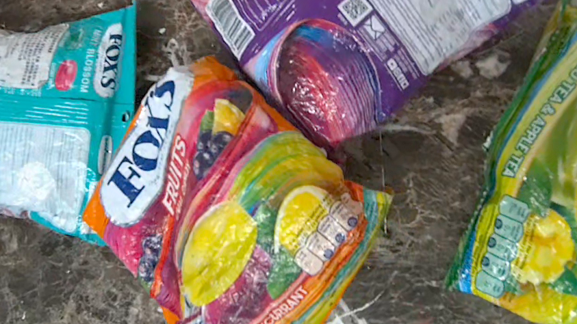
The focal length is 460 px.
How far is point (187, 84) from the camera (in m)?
0.224
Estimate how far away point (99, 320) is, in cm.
26.4
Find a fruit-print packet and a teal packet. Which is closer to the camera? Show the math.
Fruit-print packet: at (224, 208), depth ~ 20.4 cm
Teal packet: at (14, 105), depth ~ 26.6 cm
Depths: 20.4 < 26.6
Closer: fruit-print packet
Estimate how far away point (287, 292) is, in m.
0.198
